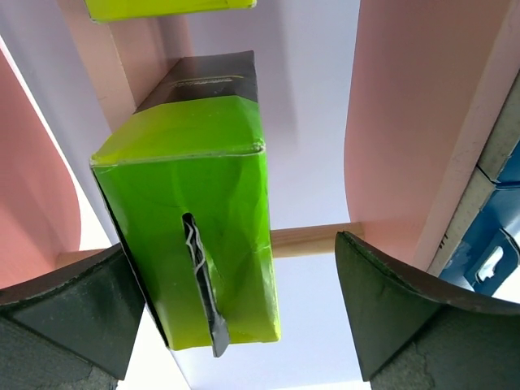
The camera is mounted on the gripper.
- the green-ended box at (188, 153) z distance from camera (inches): 3
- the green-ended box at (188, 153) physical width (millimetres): 45
